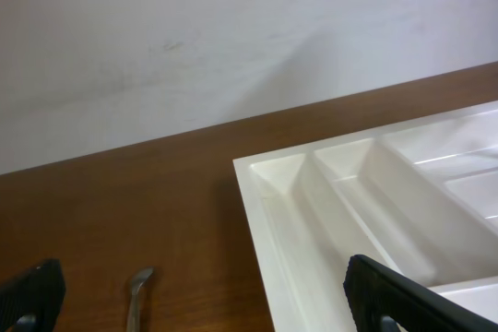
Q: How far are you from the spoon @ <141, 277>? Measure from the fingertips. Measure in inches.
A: 9.7 in
